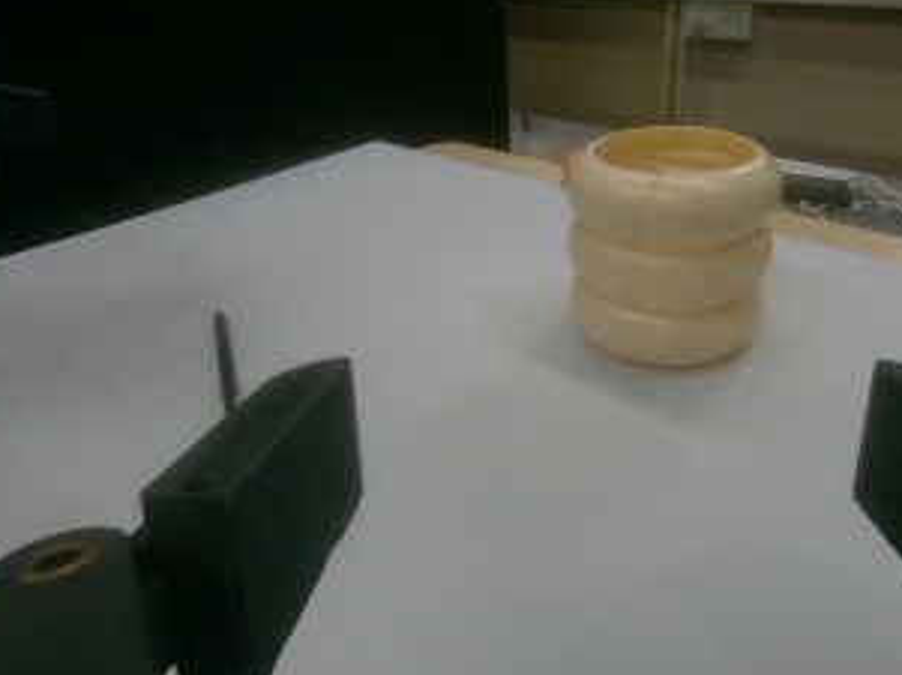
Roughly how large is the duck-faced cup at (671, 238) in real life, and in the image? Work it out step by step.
Actual size ≈ 13.1 cm
Endpoints: (671, 127), (671, 367)
Size in pixels = 367 − 127 = 240 px
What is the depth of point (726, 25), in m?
1.551
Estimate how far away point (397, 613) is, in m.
0.224
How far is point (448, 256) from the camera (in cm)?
45.4
